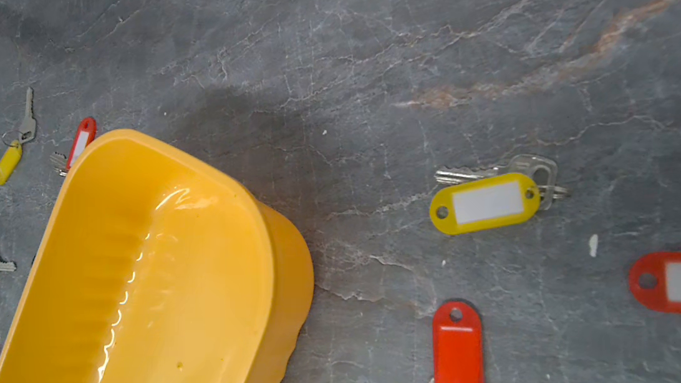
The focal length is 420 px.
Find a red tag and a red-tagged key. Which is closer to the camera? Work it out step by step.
Red tag: pixel (676, 281), depth ≈ 16.3 cm
Red-tagged key: pixel (456, 320), depth ≈ 19.9 cm
Comparison: 16.3 < 19.9
Answer: red tag
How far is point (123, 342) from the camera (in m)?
0.298
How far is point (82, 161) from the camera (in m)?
0.246
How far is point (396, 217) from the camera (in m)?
0.221
